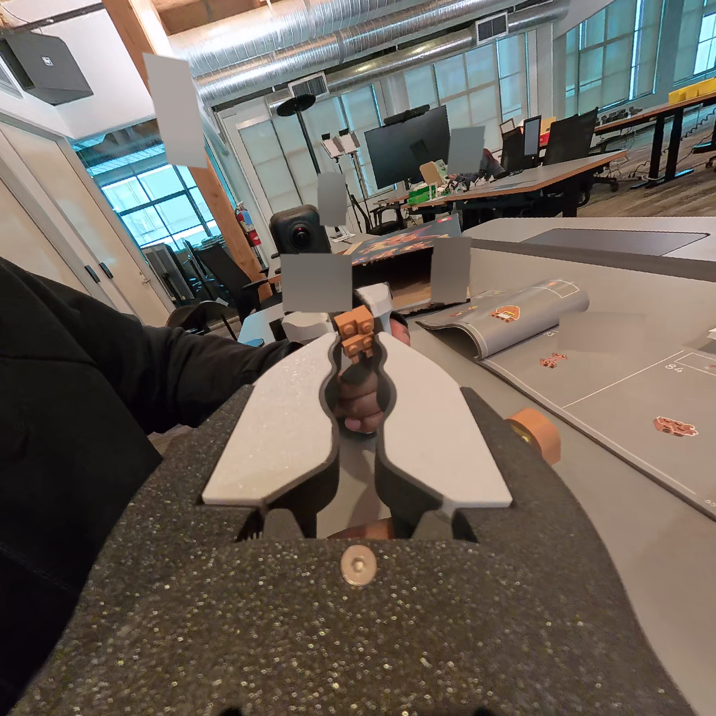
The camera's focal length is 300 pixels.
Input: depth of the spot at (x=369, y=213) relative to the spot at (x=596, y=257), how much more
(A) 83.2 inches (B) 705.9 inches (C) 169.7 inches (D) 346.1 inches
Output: C
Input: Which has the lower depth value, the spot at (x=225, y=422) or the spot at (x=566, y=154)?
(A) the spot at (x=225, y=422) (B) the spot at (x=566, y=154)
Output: A
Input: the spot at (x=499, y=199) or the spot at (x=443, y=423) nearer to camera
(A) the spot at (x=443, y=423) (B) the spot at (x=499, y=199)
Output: A
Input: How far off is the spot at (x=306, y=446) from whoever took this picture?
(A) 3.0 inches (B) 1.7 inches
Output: A
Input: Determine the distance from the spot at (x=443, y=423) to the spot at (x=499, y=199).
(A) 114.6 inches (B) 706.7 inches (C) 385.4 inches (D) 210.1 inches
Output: A
